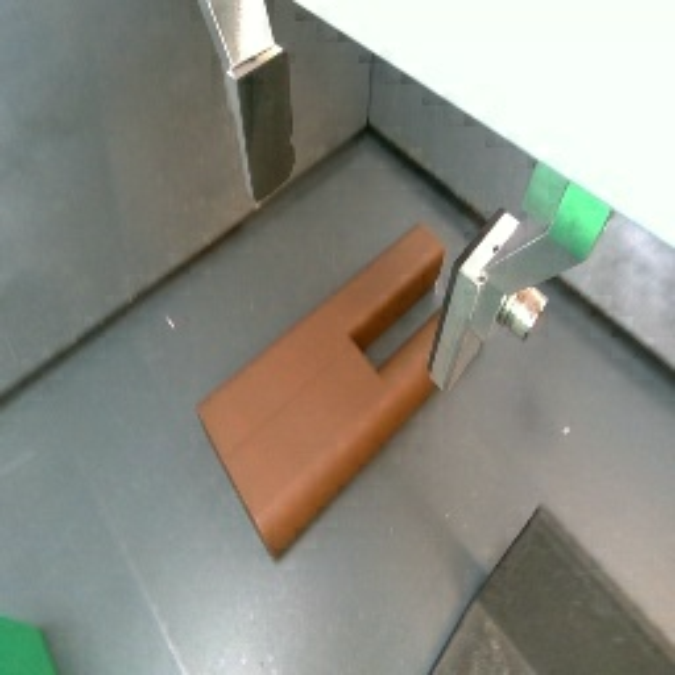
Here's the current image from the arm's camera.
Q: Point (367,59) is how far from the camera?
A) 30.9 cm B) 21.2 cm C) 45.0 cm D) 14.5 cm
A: A
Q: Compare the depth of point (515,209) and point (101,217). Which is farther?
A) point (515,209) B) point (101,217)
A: A
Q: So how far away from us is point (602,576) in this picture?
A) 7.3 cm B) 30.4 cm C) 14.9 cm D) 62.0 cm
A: C
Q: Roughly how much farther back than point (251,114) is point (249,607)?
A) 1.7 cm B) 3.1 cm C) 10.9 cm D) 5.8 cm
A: B
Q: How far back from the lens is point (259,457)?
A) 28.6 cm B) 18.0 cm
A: B
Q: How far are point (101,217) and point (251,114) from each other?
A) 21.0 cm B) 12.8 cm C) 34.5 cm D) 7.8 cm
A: B
